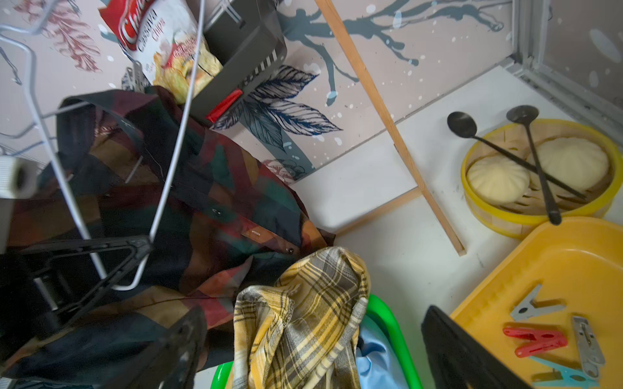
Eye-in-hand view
### farther from camera: point x=338, y=318 or point x=252, y=301?
(a) point x=252, y=301 (b) point x=338, y=318
a

### Give the depth of point x=321, y=80 relative to the camera.
(a) 85.6 centimetres (b) 131.7 centimetres (c) 36.2 centimetres (d) 55.6 centimetres
d

### How far off is point x=164, y=20 from whoever took this picture?
(a) 62.6 centimetres (b) 35.7 centimetres
b

